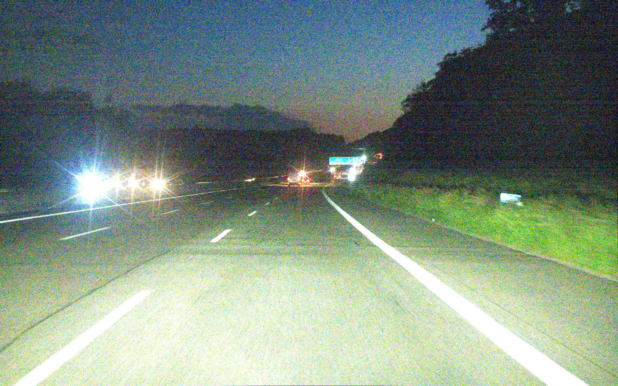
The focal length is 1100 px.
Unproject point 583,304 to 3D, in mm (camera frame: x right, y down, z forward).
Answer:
(3470, 1439, 13867)

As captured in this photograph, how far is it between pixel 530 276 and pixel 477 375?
29.7 ft

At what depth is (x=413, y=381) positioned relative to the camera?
8.42 m

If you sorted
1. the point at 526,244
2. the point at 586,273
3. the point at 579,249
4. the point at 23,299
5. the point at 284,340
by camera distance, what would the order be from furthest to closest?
the point at 526,244 > the point at 579,249 > the point at 586,273 > the point at 23,299 > the point at 284,340

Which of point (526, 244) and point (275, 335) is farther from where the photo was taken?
point (526, 244)

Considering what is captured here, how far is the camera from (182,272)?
17347mm

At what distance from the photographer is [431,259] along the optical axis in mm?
20921

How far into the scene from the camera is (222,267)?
1831 centimetres

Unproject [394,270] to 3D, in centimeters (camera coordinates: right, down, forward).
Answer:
(146, 134, 1841)

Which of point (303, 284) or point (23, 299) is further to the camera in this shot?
point (303, 284)

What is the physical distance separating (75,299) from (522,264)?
374 inches

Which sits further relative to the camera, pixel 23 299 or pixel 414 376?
pixel 23 299

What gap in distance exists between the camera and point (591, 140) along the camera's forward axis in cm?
3948

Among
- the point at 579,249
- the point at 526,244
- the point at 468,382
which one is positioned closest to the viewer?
the point at 468,382

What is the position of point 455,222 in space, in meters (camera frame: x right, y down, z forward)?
(5.01, 1.10, 37.04)

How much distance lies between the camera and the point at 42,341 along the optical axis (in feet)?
33.3

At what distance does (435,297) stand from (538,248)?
9738mm

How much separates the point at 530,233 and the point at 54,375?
59.8ft

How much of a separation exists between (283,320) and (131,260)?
8.52m

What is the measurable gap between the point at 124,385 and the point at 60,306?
5.00m

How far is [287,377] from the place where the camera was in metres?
8.53

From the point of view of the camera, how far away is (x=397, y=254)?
22.5m

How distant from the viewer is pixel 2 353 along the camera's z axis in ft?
30.8
